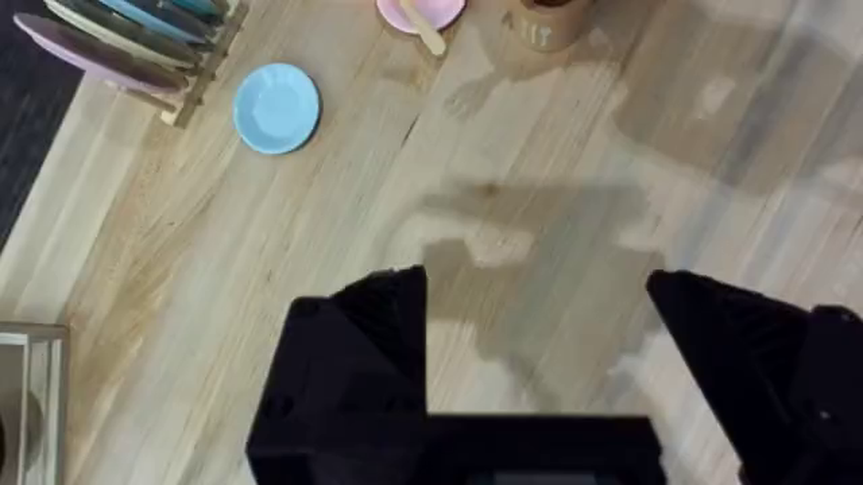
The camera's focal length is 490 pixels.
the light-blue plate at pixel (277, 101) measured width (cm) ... 8
